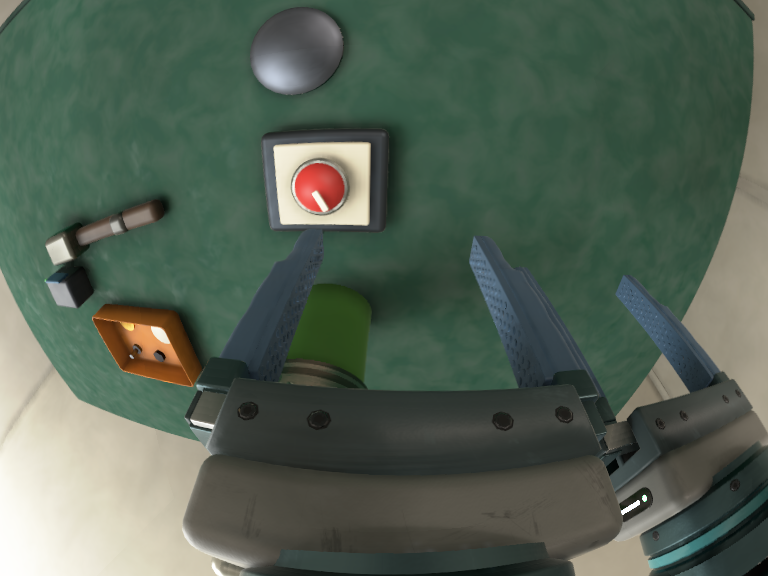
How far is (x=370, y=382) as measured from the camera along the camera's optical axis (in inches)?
19.17

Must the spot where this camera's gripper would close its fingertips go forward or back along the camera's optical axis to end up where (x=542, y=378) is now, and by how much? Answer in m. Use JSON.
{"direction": "back", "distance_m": 0.086}

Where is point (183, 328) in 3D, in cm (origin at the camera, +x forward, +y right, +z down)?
(43.2, -32.8, 6.6)

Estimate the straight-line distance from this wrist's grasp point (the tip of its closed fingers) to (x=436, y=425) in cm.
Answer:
12.1

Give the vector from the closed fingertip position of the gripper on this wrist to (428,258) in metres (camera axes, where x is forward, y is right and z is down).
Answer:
(0.196, 0.045, -0.012)

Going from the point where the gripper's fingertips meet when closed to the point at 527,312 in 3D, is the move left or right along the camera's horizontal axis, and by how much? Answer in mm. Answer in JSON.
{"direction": "right", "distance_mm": 44}

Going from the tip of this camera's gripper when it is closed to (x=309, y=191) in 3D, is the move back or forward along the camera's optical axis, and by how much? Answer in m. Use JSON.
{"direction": "forward", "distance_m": 0.101}

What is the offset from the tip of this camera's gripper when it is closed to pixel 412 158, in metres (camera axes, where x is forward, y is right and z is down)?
(0.132, 0.022, -0.109)

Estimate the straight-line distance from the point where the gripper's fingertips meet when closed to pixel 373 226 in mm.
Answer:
158

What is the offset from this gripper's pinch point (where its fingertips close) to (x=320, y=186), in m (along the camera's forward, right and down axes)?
(0.099, -0.065, -0.068)

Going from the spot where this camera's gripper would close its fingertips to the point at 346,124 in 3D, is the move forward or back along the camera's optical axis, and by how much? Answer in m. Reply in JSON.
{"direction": "forward", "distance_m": 0.113}

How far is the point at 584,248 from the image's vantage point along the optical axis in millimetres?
346

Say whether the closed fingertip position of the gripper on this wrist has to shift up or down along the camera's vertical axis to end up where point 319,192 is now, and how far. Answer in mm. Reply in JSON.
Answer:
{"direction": "up", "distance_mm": 63}

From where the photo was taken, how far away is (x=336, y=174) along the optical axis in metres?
0.270

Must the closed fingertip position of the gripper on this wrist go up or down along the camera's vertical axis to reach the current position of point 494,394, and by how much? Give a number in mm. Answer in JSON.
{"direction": "down", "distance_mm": 46}

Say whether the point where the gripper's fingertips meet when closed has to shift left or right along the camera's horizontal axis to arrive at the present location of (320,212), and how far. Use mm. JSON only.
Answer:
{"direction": "left", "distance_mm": 70}

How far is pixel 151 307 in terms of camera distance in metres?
0.417

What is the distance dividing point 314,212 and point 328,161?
0.174ft

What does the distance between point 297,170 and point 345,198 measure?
5.4 centimetres

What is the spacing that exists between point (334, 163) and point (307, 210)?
5.4 cm
